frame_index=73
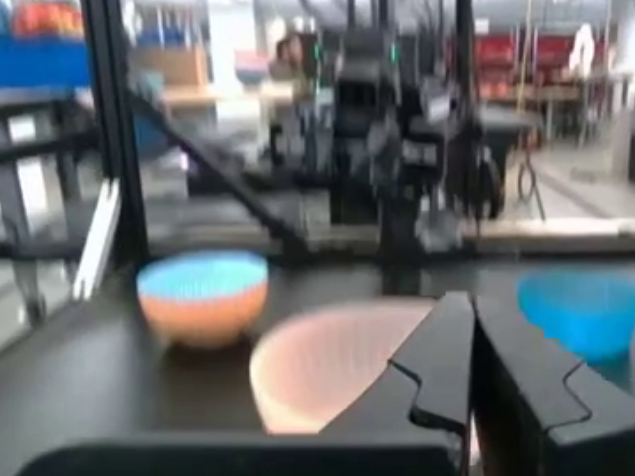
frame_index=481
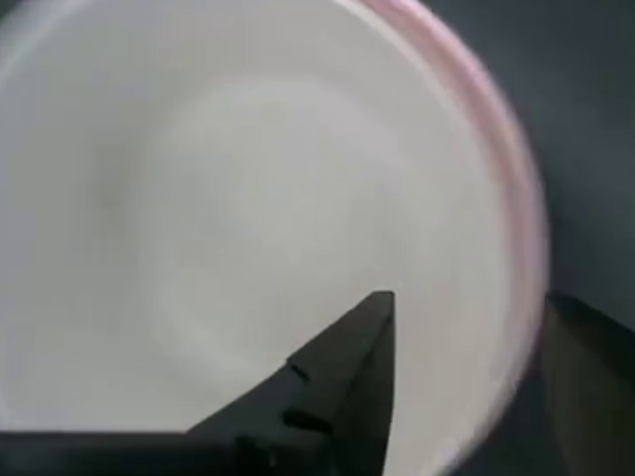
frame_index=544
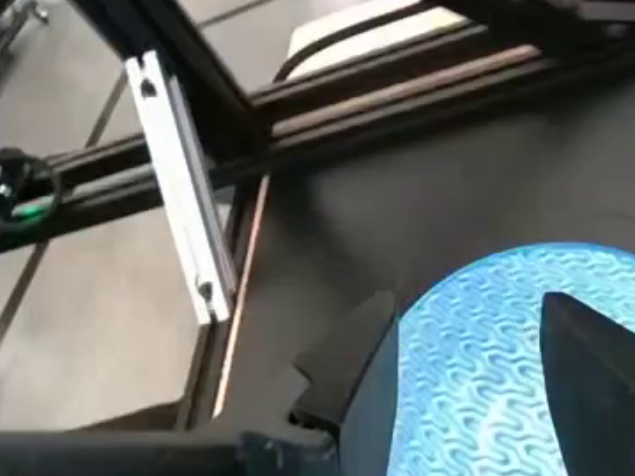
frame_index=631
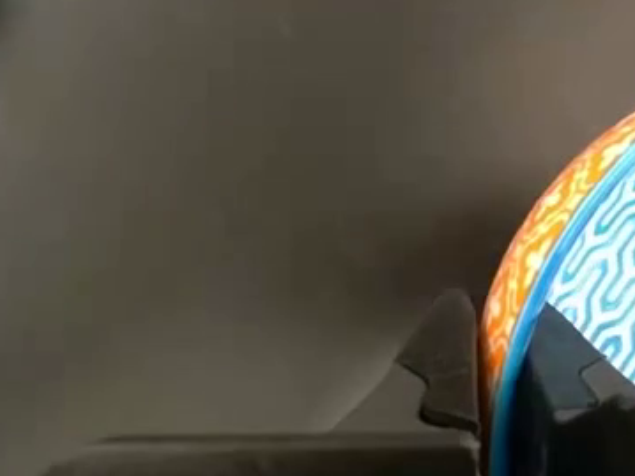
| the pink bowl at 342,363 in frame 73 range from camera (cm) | 44.4 |
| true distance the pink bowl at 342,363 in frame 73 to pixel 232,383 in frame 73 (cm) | 10.9 |
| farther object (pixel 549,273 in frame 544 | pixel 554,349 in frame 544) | pixel 549,273 in frame 544 |
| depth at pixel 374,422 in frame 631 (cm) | 6.0 |
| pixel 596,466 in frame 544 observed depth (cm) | 7.4 |
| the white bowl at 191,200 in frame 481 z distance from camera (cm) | 21.6 |
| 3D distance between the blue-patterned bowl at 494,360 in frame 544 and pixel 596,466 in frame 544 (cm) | 14.7 |
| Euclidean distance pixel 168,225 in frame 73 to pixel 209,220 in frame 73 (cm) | 5.9 |
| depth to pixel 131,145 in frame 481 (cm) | 20.7 |
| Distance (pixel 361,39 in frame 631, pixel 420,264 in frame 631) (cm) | 7.5 |
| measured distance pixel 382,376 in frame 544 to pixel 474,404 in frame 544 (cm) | 14.3 |
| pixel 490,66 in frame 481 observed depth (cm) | 20.9 |
